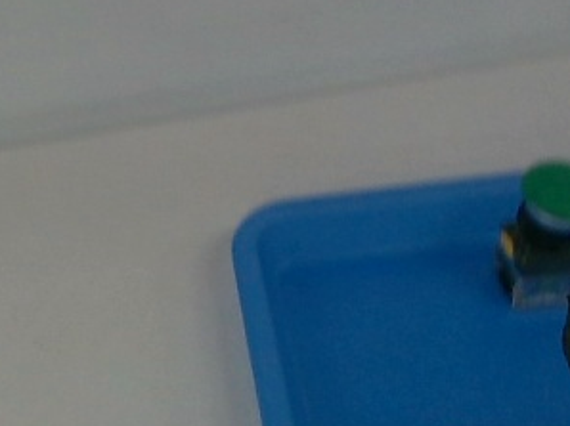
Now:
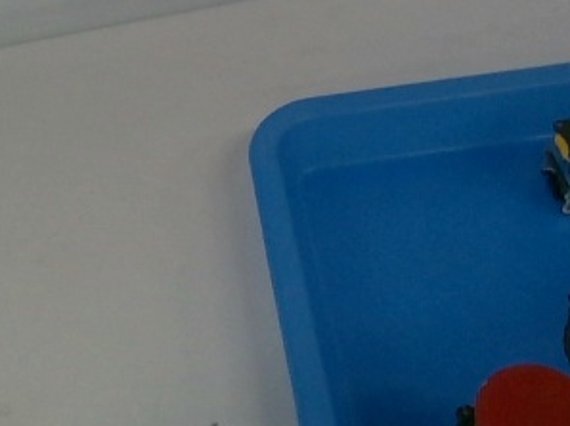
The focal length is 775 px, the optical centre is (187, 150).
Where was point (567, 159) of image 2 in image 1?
[512, 256]
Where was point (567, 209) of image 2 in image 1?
[515, 300]
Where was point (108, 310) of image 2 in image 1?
[100, 389]
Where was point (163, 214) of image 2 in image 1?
[152, 302]
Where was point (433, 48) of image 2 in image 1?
[396, 155]
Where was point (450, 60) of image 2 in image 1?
[411, 165]
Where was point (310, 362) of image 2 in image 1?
out of view
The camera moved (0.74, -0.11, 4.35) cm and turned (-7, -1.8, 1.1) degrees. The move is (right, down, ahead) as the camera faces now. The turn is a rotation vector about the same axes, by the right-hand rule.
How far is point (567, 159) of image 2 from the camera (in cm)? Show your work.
Match in image 1: (512, 256)
Lens distortion: small
Corrected for the turn = (512, 256) rotated by (7, 1.8, -1.1) degrees = (539, 155)
Parallax in x = 539 - 567 = -28 px
Pixels from centre = 539 - 187 = 352 px
Depth = (focal length * move right - pixels from centre * move ahead) / parallax = (775 * 0.74 - 352 * 4.35) / (-28) = (573.5 - 1531.2) / (-28) = -957.7 / (-28) = 34.2 cm
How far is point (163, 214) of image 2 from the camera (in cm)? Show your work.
Match in image 1: (152, 302)
Lens distortion: small
Corrected for the turn = (152, 302) rotated by (7, 1.8, -1.1) degrees = (179, 206)
Parallax in x = 179 - 163 = 16 px
Pixels from centre = 179 - 187 = -8 px
Depth = (focal length * move right - pixels from centre * move ahead) / parallax = (775 * 0.74 - (-8) * 4.35) / 16 = (573.5 - (-34.8)) / 16 = 608.3 / 16 = 38.0 cm
